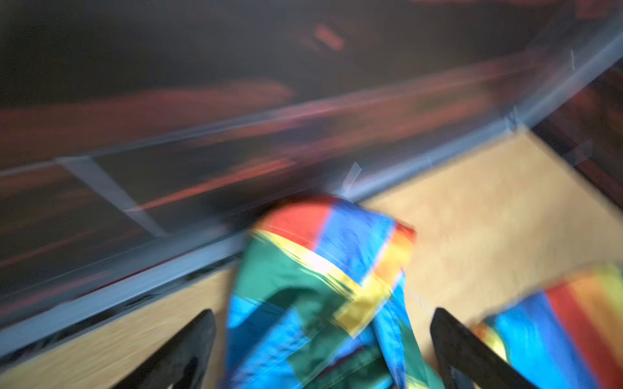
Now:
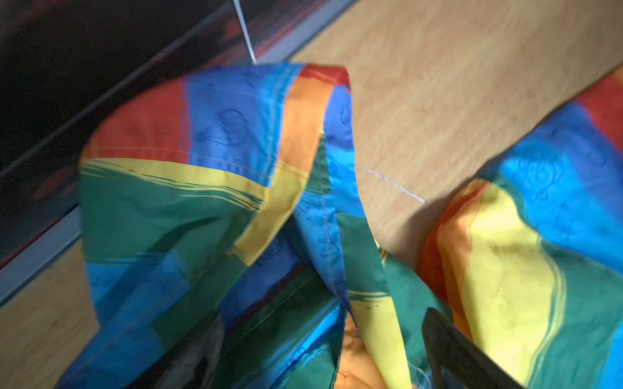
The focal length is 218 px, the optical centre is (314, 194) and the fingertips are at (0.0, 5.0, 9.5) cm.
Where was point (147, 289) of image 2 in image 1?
[280, 329]
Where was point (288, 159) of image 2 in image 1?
[378, 273]
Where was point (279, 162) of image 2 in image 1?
[372, 272]
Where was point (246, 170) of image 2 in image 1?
[347, 269]
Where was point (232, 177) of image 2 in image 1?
[336, 270]
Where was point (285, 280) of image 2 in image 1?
[350, 355]
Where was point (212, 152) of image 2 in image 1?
[329, 250]
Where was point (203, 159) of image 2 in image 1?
[323, 252]
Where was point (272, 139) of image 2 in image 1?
[370, 257]
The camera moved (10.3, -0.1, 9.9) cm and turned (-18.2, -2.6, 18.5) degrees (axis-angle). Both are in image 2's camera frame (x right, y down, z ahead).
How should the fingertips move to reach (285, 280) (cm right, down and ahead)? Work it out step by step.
In image 1: (350, 355)
Lens distortion: small
Without the rotation = (350, 355) rotated by (18.2, 2.6, -18.5) degrees = (387, 251)
Shift in x = 387 - 285 = 102 px
Pixels from centre = 387 - 314 = 73 px
Depth = (focal length · move right - pixels from centre · move ahead) / shift = (218 · 10.3 - 73 · 9.9) / 102 = (2245.4 - 722.7) / 102 = 1522.7 / 102 = 14.9 cm
Right of the camera ≈ -2.0 cm
Down from the camera ≈ 5.5 cm
From the fingertips = (right, down, depth) - fingertips = (-2.0, 5.5, 14.9) - (0.0, 5.0, 9.5) = (-2.0, 0.5, 5.4) cm
Between the fingers? no
